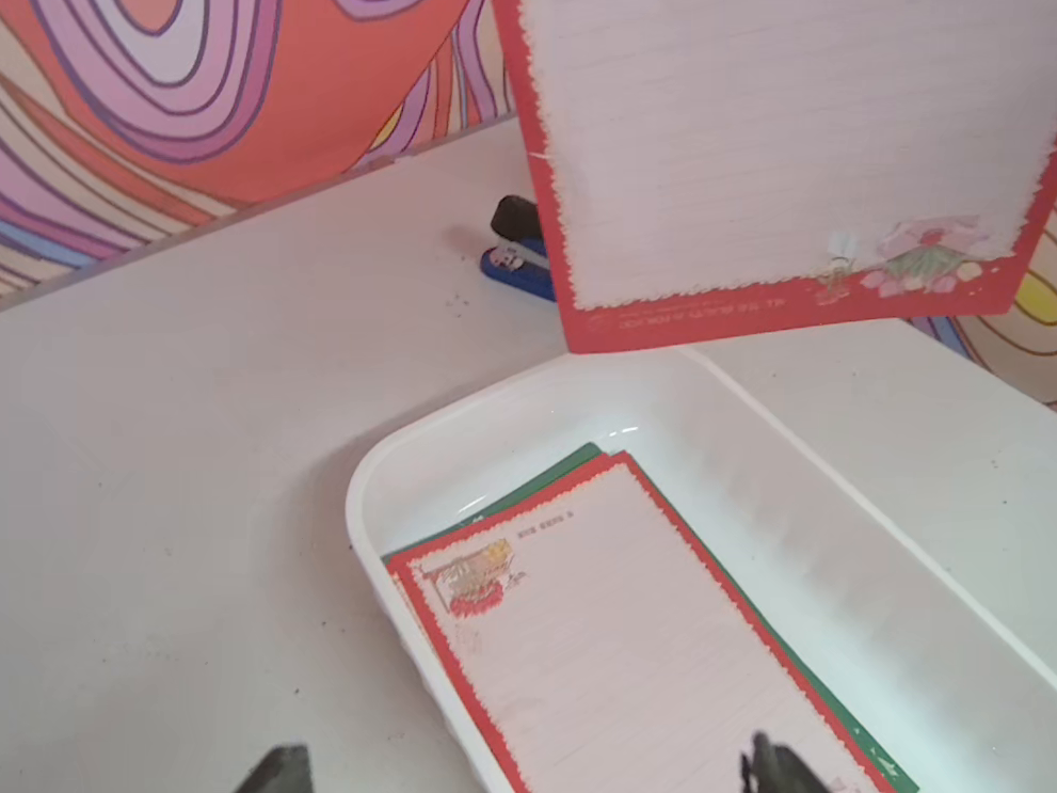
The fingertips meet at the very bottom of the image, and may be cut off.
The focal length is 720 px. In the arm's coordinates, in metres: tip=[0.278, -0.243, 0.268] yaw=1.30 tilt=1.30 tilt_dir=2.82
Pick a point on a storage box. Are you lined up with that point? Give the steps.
Storage box: pixel (929, 581)
Spot straight below the gripper: below the picture
Gap right in the picture: about 0.238 m
Gap up in the picture: about 0.168 m
Picture right, in the arm's axes = (cos(yaw), sin(yaw)) = (cos(1.30), sin(1.30)) = (0.267, 0.964)
Picture up, in the arm's axes = (-sin(yaw), cos(yaw)) = (-0.964, 0.267)
Move = gap right * picture right + gap up * picture up = 0.238 * (0.267, 0.964) + 0.168 * (-0.964, 0.267) = (-0.098, 0.274) m
Target = tip + move = (0.278, -0.243) + (-0.098, 0.274) = (0.180, 0.031) m
Distance to move = sqrt((-0.098)^2 + 0.274^2) = 0.291 m
Lined up (within 0.02 m)? 0.291 >= 0.02, so no
